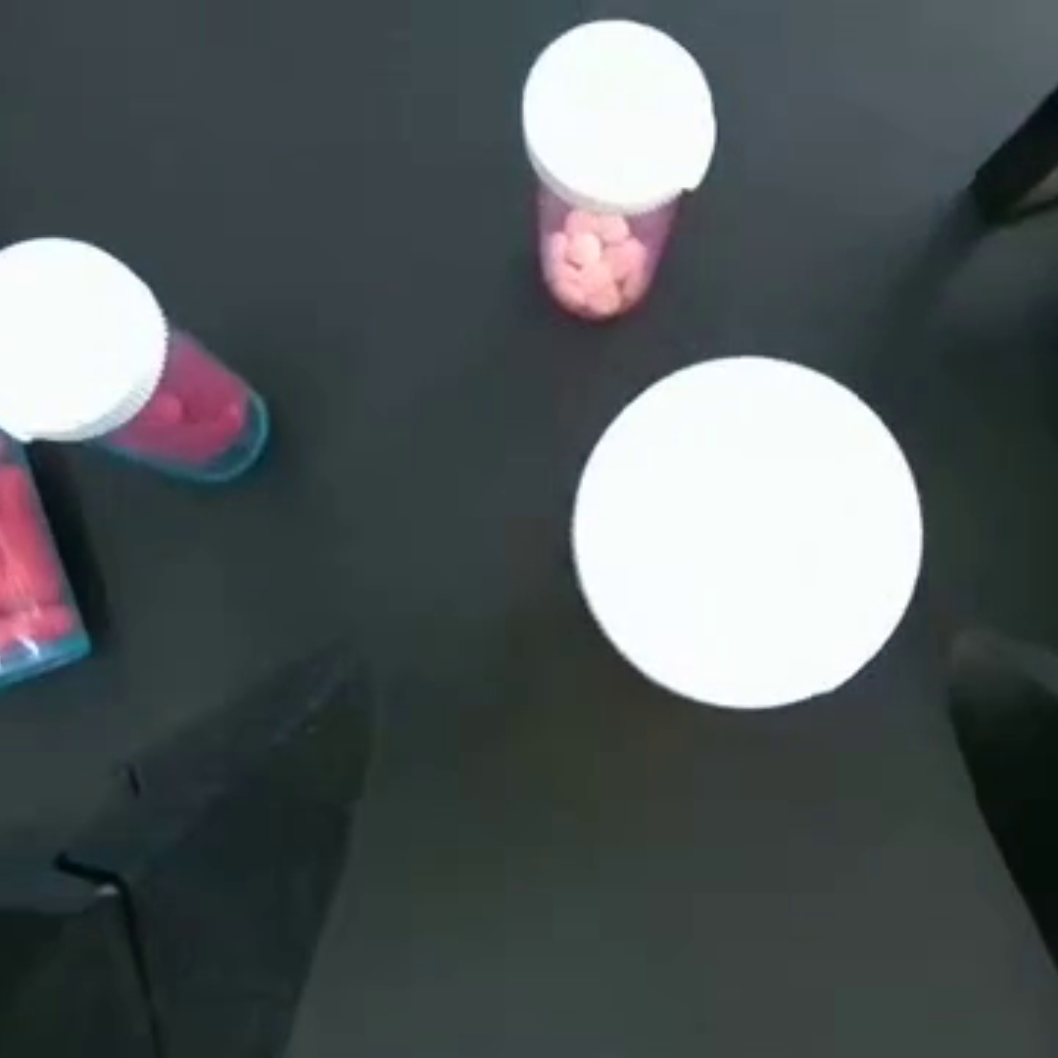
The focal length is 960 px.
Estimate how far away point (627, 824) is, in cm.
18.1
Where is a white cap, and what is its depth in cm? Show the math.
Location: (615, 98)
Edge pixels: (524, 117), (712, 117)
Apparent size = 712 - 524 = 188 px
Physical size ≈ 2.6 cm
Distance = focal length × physical size / apparent size = 960 × 2.6 / 188 = 13.3 cm
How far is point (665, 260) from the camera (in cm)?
19.3
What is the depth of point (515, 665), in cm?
18.3
